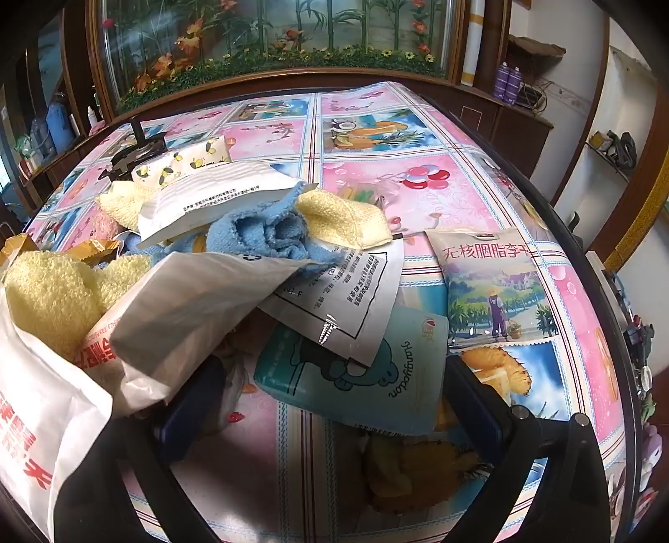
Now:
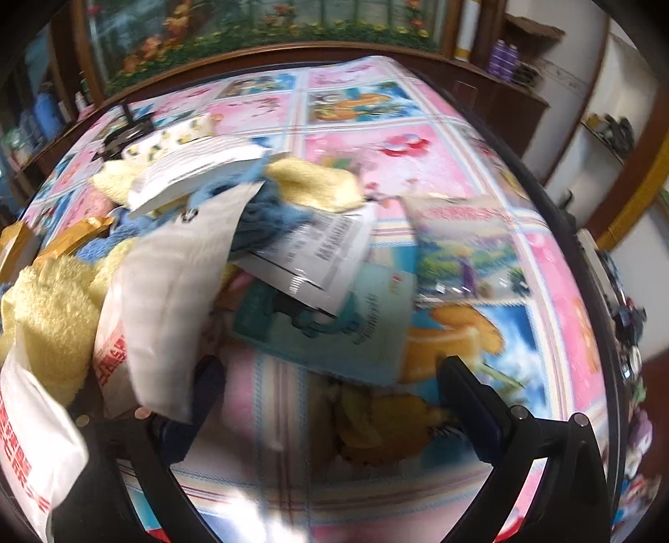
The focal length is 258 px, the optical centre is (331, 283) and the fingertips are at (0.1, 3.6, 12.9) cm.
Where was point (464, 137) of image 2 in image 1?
[482, 167]
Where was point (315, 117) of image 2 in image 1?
[331, 145]
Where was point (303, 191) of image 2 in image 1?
[327, 225]
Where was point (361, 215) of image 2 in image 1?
[388, 253]
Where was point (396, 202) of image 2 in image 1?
[422, 238]
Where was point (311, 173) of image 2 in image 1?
[335, 207]
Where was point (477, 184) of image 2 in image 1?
[500, 217]
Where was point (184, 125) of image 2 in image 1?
[196, 148]
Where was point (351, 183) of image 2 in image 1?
[378, 218]
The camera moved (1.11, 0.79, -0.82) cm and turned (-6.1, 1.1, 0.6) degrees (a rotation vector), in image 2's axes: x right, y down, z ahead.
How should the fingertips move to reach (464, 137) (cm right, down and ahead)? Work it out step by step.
Same point in image 1: (482, 167)
Lens distortion: too large to triangulate
Estimated depth ≈ 19.2 cm
Right of the camera ≈ 12.6 cm
Down from the camera ≈ -13.8 cm
Offset = (right, down, depth) - fingertips = (12.6, -13.8, 19.2) - (0.1, 3.6, 12.9) = (12.5, -17.4, 6.3) cm
Between the fingers? no
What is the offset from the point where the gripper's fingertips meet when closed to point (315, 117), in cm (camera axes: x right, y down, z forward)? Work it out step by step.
Same point in image 1: (331, 145)
Lens distortion: too large to triangulate
Estimated depth ≈ 23.7 cm
Right of the camera ≈ -1.7 cm
Down from the camera ≈ -17.8 cm
Offset = (right, down, depth) - fingertips = (-1.7, -17.8, 23.7) - (0.1, 3.6, 12.9) = (-1.8, -21.4, 10.8) cm
Between the fingers? no
